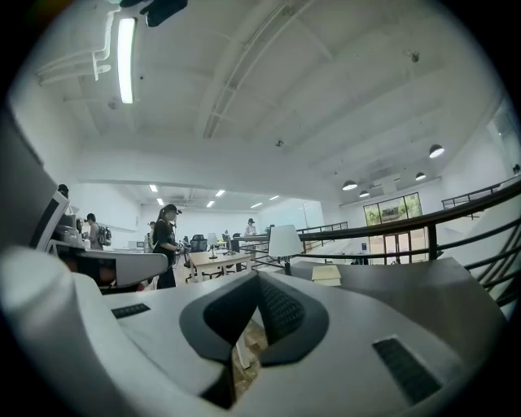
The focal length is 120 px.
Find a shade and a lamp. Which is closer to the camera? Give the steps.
Shade: pixel (212, 239), depth ≈ 181.5 cm
Lamp: pixel (285, 241), depth ≈ 66.2 cm
Depths: 66.2 < 181.5
Answer: lamp
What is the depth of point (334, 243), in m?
5.017
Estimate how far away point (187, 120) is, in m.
2.128
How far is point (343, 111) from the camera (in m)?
2.227
